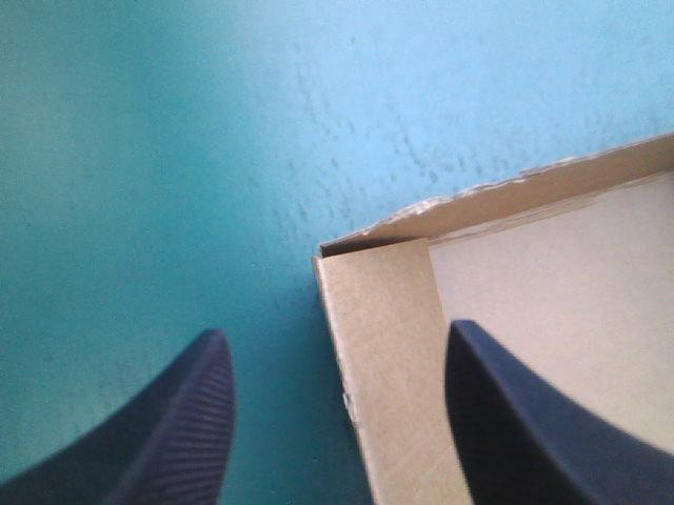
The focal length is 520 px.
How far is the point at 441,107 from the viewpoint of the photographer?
323 mm

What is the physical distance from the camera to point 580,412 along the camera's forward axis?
0.079 m

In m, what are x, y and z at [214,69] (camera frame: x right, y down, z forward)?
(-0.075, -0.099, 0.329)

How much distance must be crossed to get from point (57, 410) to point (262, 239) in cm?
15.8

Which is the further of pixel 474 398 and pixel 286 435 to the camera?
pixel 286 435

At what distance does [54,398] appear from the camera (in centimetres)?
31.4

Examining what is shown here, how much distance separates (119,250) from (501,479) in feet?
0.936

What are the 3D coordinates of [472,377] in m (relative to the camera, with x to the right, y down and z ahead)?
(0.026, 0.029, 0.099)

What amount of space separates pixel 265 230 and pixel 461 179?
4.88 inches

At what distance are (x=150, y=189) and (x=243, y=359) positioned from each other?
4.71 inches

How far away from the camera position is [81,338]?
31.7cm

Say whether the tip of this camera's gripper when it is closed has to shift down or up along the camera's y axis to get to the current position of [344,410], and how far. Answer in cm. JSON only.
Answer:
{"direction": "down", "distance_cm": 7.7}

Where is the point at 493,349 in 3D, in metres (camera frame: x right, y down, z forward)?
(0.031, 0.024, 0.101)

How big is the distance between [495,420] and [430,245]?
0.226m

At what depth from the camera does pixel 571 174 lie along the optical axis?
231 millimetres

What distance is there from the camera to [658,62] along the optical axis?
319mm

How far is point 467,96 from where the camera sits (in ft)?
1.059

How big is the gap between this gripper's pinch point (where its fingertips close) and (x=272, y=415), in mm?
209

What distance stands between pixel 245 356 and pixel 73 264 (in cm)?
12.1

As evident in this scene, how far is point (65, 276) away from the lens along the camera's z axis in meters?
0.321

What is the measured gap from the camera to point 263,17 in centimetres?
33.1

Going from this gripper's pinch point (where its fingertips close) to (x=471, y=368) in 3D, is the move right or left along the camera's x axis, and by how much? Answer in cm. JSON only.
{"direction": "right", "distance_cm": 2.5}

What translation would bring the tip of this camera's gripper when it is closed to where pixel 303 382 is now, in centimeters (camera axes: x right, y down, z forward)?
(-1.9, 6.1, 19.0)

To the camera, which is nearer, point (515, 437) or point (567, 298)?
point (515, 437)
